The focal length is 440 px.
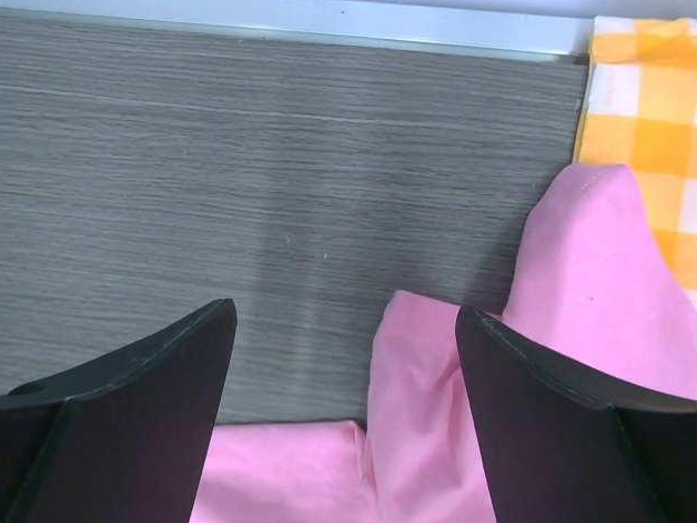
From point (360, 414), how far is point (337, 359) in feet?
0.094

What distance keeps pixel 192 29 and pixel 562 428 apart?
0.264 metres

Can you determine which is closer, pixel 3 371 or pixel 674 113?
pixel 674 113

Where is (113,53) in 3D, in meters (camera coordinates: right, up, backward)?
(-0.131, 0.116, -0.240)

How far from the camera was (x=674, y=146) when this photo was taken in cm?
19.9

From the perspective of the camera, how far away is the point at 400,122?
8.67 inches

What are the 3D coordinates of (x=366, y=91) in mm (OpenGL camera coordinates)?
(9, 88, -224)

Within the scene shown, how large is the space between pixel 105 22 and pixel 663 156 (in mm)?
303

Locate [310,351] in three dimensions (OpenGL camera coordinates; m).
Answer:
(-0.019, -0.044, -0.215)

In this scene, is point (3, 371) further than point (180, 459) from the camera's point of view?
Yes

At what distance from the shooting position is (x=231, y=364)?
21.9 cm

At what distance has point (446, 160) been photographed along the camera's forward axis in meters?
0.216

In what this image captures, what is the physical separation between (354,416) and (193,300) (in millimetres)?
100

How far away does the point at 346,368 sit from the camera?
213 millimetres

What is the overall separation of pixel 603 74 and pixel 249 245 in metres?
0.192

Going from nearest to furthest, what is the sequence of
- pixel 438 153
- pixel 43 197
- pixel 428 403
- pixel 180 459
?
pixel 180 459 < pixel 428 403 < pixel 438 153 < pixel 43 197

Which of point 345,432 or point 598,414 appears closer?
point 598,414

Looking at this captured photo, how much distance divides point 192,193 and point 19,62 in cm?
13.2

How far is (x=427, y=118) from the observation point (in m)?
0.219

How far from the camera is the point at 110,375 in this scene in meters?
0.081

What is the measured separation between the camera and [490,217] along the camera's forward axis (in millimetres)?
212

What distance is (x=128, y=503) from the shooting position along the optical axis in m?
0.082

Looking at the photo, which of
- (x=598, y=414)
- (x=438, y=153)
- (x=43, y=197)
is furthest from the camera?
(x=43, y=197)
